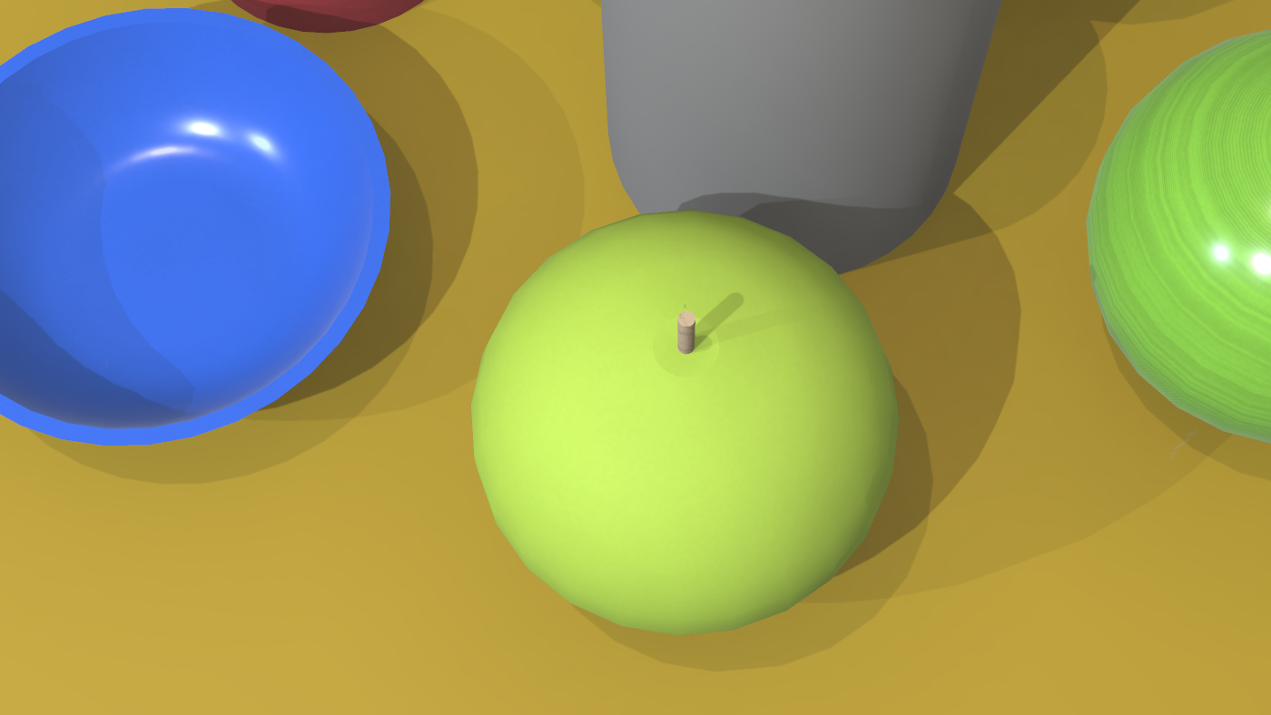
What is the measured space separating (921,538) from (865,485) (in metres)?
0.047

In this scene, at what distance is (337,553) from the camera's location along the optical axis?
0.348 metres

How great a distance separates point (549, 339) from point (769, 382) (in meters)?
0.034

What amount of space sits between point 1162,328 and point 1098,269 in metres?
0.019

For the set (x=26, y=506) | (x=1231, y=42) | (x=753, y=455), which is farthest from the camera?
(x=26, y=506)

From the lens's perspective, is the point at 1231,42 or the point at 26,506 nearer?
the point at 1231,42

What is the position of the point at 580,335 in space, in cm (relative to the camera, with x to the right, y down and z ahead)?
(-0.8, -0.3, 29.7)

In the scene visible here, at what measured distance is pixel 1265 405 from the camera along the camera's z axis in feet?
1.035

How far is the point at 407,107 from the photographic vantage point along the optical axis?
0.382 metres

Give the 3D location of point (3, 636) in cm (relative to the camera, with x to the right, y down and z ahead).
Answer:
(-10.9, 4.8, 34.3)

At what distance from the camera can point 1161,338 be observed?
319 mm

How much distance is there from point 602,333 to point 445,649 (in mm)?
75

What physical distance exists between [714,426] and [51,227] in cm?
14.6

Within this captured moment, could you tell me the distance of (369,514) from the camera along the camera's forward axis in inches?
13.80

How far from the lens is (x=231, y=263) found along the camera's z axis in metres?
0.365

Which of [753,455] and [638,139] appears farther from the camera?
[638,139]

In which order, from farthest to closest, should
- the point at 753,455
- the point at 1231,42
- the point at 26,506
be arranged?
the point at 26,506
the point at 1231,42
the point at 753,455

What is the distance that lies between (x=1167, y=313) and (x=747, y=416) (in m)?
0.074

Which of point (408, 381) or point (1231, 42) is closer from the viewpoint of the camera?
point (1231, 42)

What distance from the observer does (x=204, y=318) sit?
0.361 meters

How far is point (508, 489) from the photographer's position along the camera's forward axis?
304 millimetres

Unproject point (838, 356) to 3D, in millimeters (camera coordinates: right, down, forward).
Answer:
(31, 0, 300)

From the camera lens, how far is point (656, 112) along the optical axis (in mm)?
329
